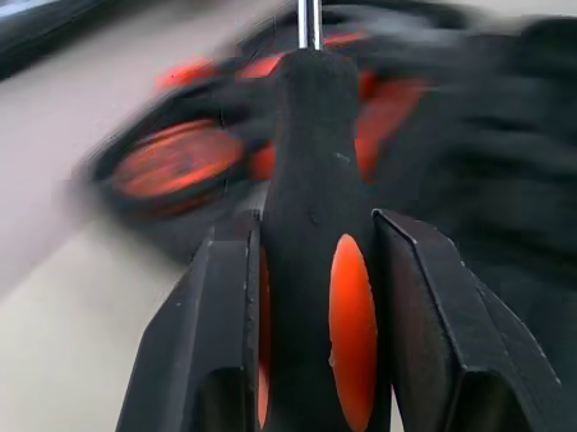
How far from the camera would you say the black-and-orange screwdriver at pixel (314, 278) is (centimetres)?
approx. 8.0 cm
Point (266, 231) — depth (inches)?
approx. 3.5 in
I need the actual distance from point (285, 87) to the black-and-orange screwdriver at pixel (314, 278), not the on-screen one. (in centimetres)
approx. 4.3 cm
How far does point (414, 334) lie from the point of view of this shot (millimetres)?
approx. 70 mm
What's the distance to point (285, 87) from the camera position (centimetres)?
approx. 10.2 cm
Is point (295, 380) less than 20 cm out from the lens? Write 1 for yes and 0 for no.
1
